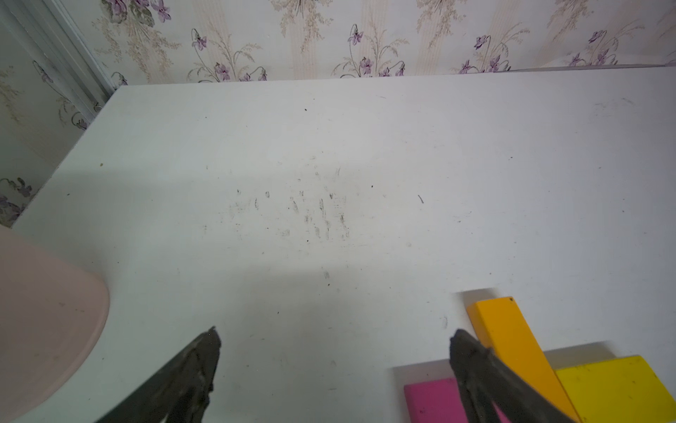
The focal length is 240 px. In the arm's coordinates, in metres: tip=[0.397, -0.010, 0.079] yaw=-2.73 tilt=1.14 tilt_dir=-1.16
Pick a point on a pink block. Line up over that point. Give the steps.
Pink block: at (431, 401)
Where the gripper would land: (333, 367)
Gap right in the picture ≈ 0.056 m
Gap up in the picture ≈ -0.017 m
Picture right, in the arm's axes = (cos(yaw), sin(yaw)) = (cos(-2.73), sin(-2.73)) = (-0.916, -0.400)
Picture up, in the arm's axes = (-sin(yaw), cos(yaw)) = (0.400, -0.916)
Move = gap right × picture right + gap up × picture up = 0.056 × (-0.916, -0.400) + (-0.017) × (0.400, -0.916) = (-0.058, -0.007) m
Goal = tip + move = (0.397, -0.010) + (-0.058, -0.007) = (0.339, -0.017) m
Distance to move = √((-0.058)² + (-0.007)²) = 0.058 m
Already lined up (within 0.02 m)? 0.058 ≥ 0.02, so no
